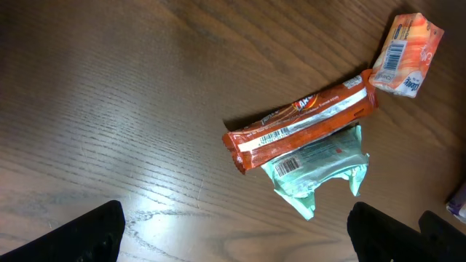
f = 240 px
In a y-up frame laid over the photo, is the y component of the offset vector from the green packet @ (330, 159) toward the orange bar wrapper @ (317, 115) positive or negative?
positive

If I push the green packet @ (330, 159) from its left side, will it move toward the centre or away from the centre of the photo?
away from the centre

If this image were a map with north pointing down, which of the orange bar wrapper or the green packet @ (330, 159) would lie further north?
the green packet

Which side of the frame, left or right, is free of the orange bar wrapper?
left

